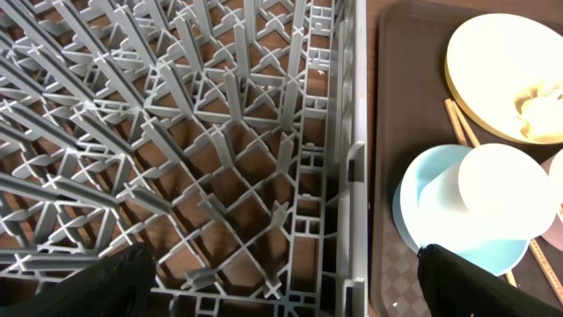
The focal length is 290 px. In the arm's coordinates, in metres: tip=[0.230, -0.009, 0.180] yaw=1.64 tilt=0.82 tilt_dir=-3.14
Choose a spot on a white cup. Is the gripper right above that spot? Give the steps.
White cup: pixel (505, 190)
Where the gripper would land: (266, 263)
Offset right in the picture: about 0.177 m
Offset up in the picture: about 0.053 m
Picture right, in the arm's axes = (cos(yaw), sin(yaw)) = (cos(1.64), sin(1.64)) = (-0.069, 0.998)
Picture up, in the arm's axes = (-sin(yaw), cos(yaw)) = (-0.998, -0.069)
Move = offset right * picture right + offset up * picture up = 0.177 * (-0.069, 0.998) + 0.053 * (-0.998, -0.069) = (-0.065, 0.173) m
Goal = tip + move = (0.230, -0.009) + (-0.065, 0.173) = (0.165, 0.164) m
Length of the move = sqrt((-0.065)^2 + 0.173^2) = 0.185 m
Lined up (within 0.02 m)? 0.185 >= 0.02, so no
